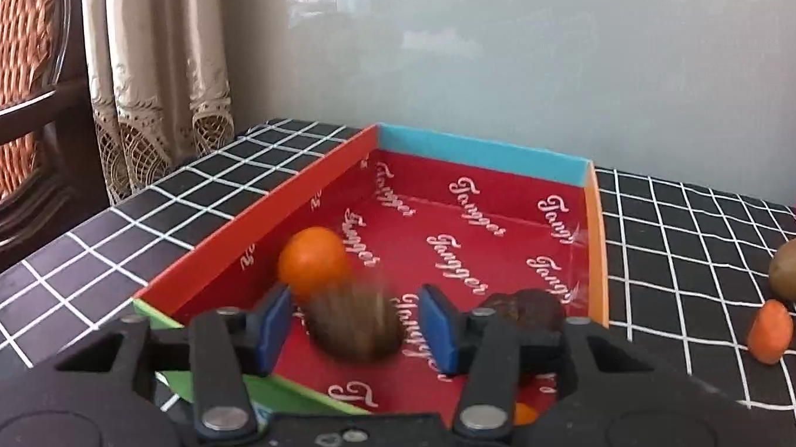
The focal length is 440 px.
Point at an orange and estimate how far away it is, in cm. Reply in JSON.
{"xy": [313, 261], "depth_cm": 21.3}
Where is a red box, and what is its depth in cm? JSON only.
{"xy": [261, 213], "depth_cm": 22.3}
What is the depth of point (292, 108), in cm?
61.4
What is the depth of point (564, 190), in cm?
29.0
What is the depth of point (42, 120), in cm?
52.0
